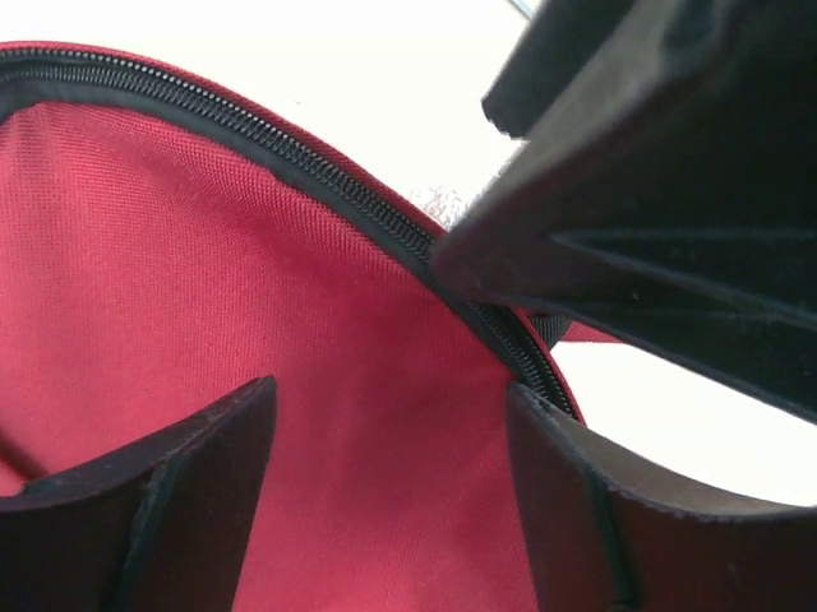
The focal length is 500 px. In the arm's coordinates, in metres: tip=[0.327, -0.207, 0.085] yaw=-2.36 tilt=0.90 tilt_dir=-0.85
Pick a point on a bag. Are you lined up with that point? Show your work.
Bag: at (202, 258)
Spot straight below the gripper: (387, 386)
Error right in the picture ≈ -0.060 m
Error up in the picture ≈ 0.041 m
Picture right, in the arm's axes = (cos(yaw), sin(yaw)) = (cos(-2.36), sin(-2.36)) = (-0.710, -0.704)
Picture up, in the arm's axes = (-sin(yaw), cos(yaw)) = (0.704, -0.710)
Move = error right × picture right + error up × picture up = -0.060 × (-0.710, -0.704) + 0.041 × (0.704, -0.710) = (0.071, 0.013) m
Target = tip + move = (0.327, -0.207) + (0.071, 0.013) = (0.398, -0.194) m
Distance to move = √(0.071² + 0.013²) = 0.072 m
Lined up (within 0.02 m)? 0.072 ≥ 0.02, so no
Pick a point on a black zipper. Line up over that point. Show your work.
Black zipper: at (67, 66)
Spot straight below the gripper: (387, 386)
Error right in the picture ≈ -0.091 m
Error up in the picture ≈ 0.092 m
Picture right, in the arm's axes = (cos(yaw), sin(yaw)) = (cos(-2.36), sin(-2.36)) = (-0.710, -0.704)
Picture up, in the arm's axes = (-sin(yaw), cos(yaw)) = (0.704, -0.710)
Move = error right × picture right + error up × picture up = -0.091 × (-0.710, -0.704) + 0.092 × (0.704, -0.710) = (0.129, -0.001) m
Target = tip + move = (0.327, -0.207) + (0.129, -0.001) = (0.456, -0.208) m
Distance to move = √(0.129² + (-0.001)²) = 0.129 m
Lined up before moving (within 0.02 m)? 0.129 ≥ 0.02, so no
